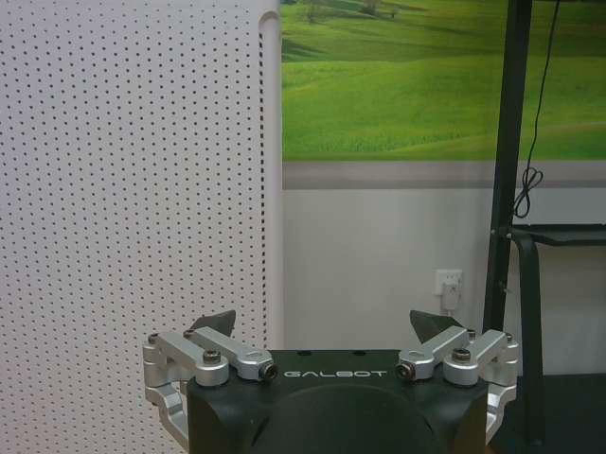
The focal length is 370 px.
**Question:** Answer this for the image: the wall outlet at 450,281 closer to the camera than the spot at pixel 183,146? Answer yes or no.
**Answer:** No.

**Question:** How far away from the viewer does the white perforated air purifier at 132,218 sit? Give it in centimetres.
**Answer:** It's roughly 59.7 cm from the lens.

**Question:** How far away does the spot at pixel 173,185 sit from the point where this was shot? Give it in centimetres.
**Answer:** It's roughly 59.1 cm from the lens.

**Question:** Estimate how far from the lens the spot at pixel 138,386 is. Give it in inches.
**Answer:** The camera is 25.1 in from the spot at pixel 138,386.

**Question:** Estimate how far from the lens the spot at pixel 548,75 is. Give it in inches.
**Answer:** It's about 42.6 in away.

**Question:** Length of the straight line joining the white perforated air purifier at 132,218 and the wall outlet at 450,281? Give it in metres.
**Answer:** Just about 0.940 m.

